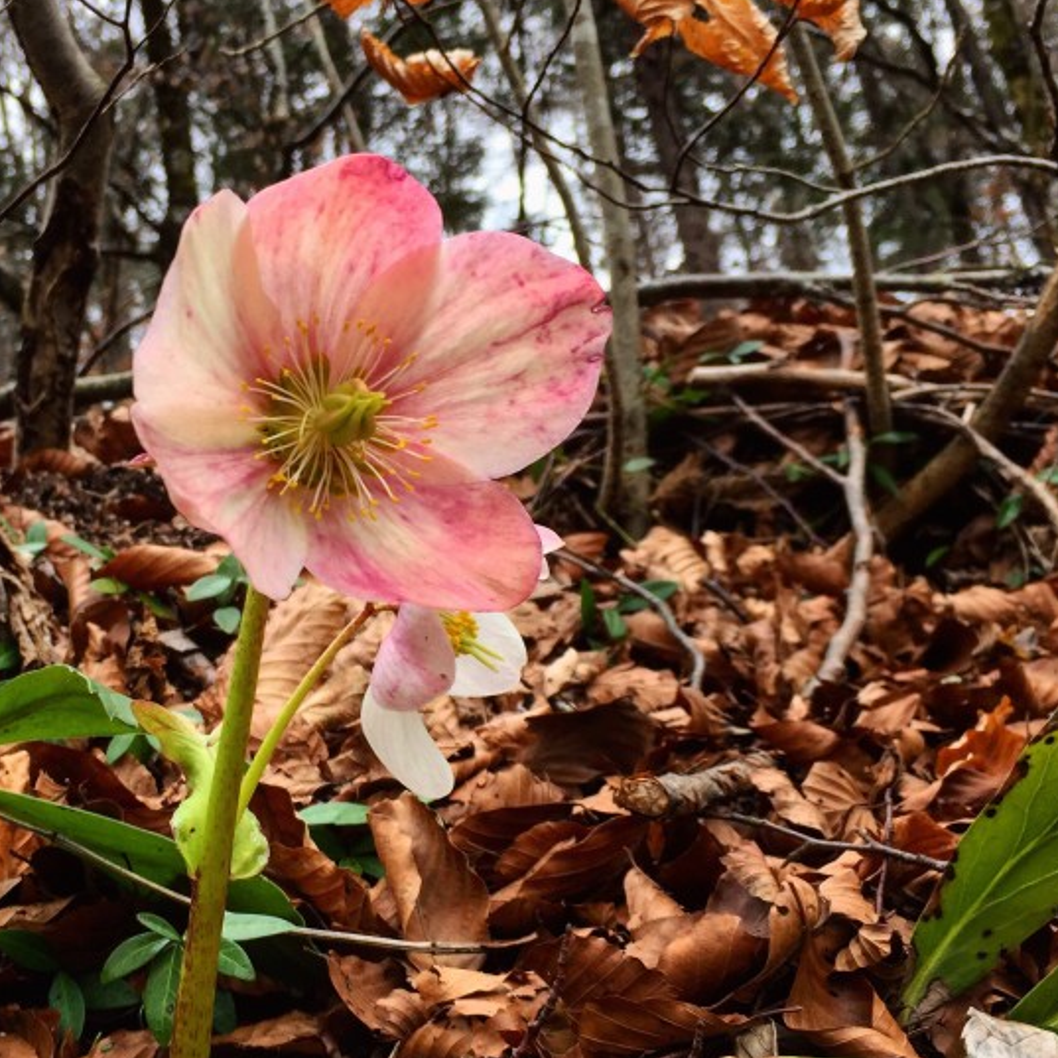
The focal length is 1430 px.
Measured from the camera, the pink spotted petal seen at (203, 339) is 21 cm away.
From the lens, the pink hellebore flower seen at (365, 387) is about 22 cm away.
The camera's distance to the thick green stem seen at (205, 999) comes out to 22 cm.
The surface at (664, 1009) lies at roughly 29 cm from the camera.
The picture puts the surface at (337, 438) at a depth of 22 cm.
